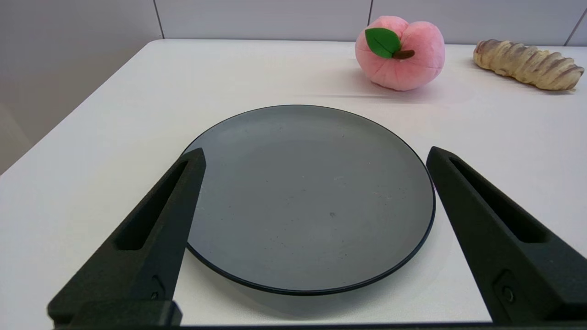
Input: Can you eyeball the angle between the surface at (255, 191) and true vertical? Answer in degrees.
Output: 88°
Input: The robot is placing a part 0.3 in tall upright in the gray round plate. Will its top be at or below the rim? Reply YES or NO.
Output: YES
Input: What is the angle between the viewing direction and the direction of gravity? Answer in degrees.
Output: 50°
